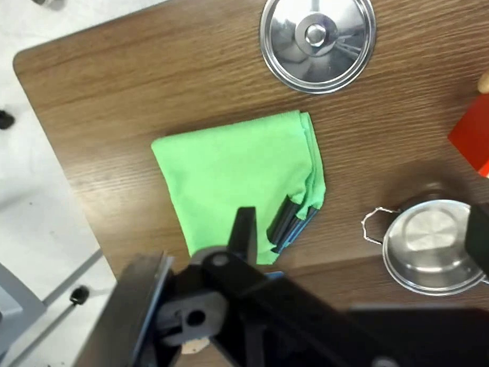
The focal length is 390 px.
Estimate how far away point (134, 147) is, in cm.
39.4
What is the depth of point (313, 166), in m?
0.366
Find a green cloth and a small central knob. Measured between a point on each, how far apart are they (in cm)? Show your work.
Green cloth: pixel (245, 163), depth ≈ 37.1 cm
Small central knob: pixel (315, 32), depth ≈ 32.9 cm
Gap across the image ≈ 12.8 cm
Depth gap = 37.1 − 32.9 = 4.2 cm
Total distance = √(gap across the image² + depth gap²) = √(12.8² + 4.2²) = 13.5 cm
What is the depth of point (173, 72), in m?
0.359
